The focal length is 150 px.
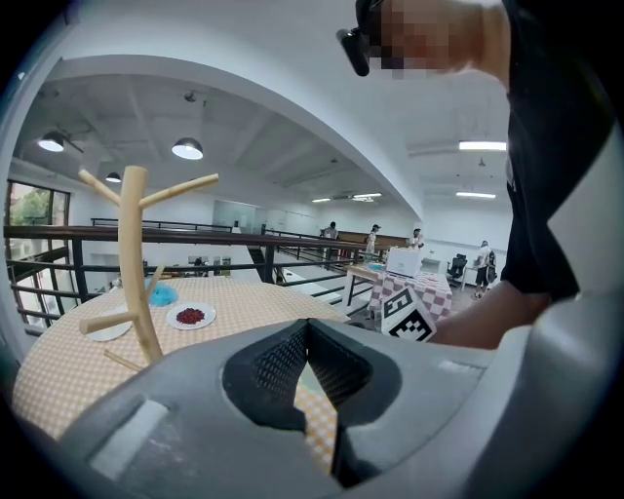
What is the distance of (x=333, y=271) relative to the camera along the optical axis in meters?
4.045

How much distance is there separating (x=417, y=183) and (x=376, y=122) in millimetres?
3191

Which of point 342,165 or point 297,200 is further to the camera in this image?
point 297,200

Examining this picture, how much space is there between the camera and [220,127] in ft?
9.509

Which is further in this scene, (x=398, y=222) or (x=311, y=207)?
(x=311, y=207)

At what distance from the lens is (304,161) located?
4.620 meters

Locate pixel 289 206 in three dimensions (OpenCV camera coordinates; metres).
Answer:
(-0.845, -1.853, 6.482)

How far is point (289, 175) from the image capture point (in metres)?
5.945

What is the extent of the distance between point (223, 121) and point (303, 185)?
422.3cm

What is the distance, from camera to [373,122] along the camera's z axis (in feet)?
6.144

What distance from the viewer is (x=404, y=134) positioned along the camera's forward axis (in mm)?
2484

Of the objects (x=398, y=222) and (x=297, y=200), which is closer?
(x=398, y=222)

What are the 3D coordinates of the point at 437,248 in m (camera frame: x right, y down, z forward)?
(4.900, 0.038, 4.529)

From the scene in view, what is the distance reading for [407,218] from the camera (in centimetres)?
518.6

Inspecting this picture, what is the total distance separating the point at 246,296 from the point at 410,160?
4778 mm

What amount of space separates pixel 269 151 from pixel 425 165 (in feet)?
15.567

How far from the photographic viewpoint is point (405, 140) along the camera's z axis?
2683mm
